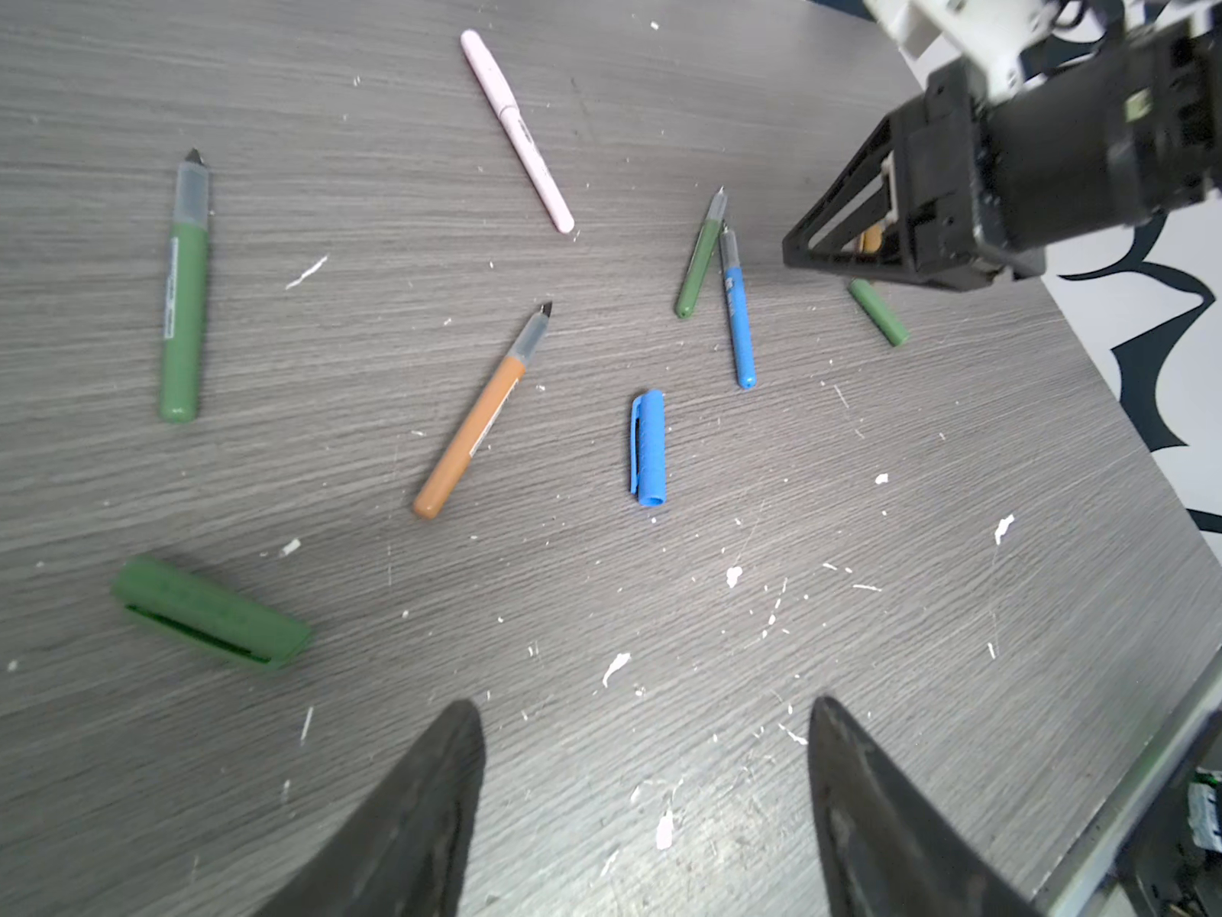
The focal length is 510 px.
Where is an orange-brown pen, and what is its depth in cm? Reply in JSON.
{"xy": [474, 428], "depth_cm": 22.6}
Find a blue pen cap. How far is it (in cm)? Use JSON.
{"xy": [647, 412], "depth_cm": 26.5}
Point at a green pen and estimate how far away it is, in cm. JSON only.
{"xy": [184, 319], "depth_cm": 19.6}
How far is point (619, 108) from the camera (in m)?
0.372
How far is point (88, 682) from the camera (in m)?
0.155
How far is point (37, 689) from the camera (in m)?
0.150
